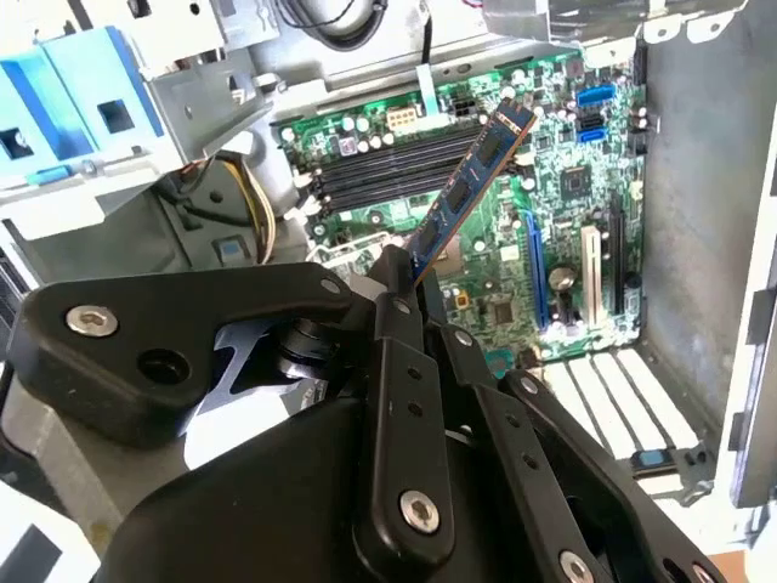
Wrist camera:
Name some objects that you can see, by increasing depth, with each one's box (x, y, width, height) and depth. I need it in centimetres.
1. black cable: [149, 181, 104, 47]; 35.6 cm
2. green computer motherboard: [279, 52, 371, 323]; 37.9 cm

